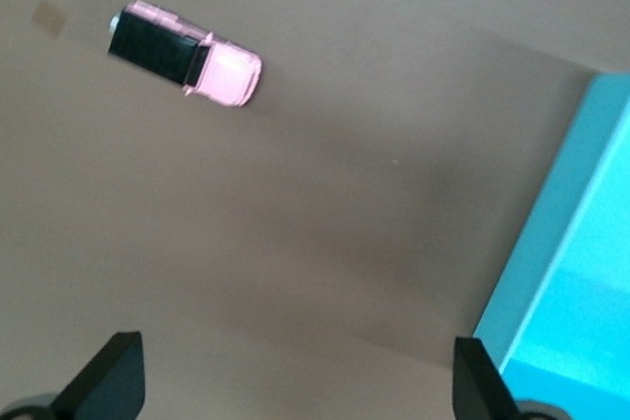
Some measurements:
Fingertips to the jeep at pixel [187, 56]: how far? approximately 33.2 centimetres
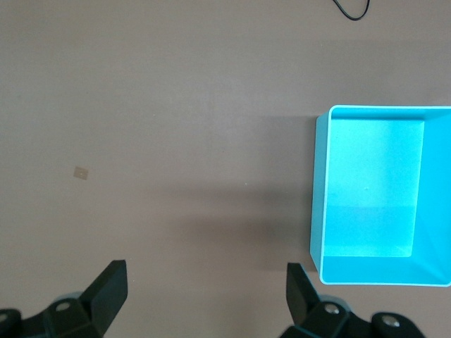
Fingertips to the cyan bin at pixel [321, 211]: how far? approximately 38.4 centimetres
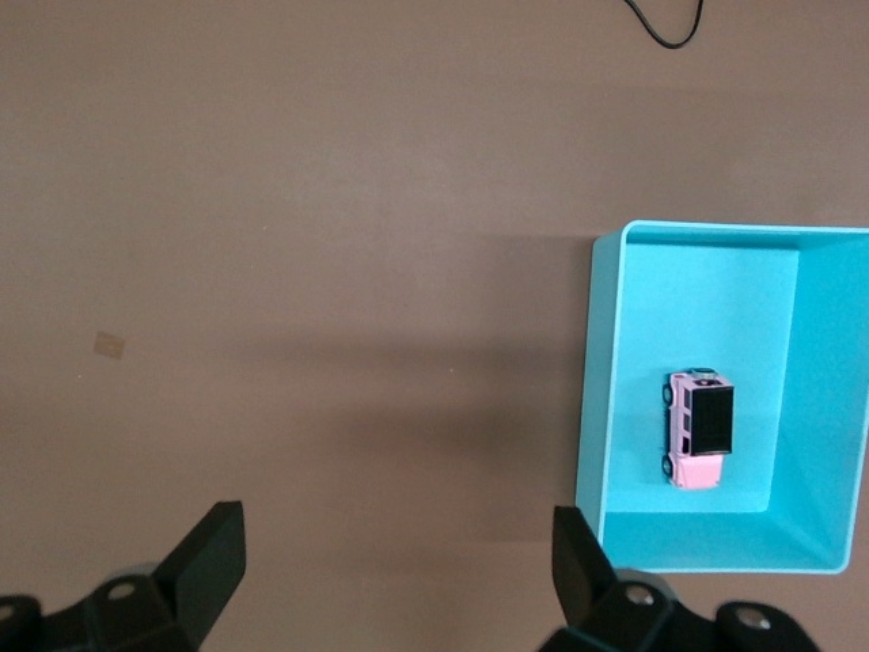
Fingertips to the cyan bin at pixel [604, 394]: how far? approximately 35.5 centimetres
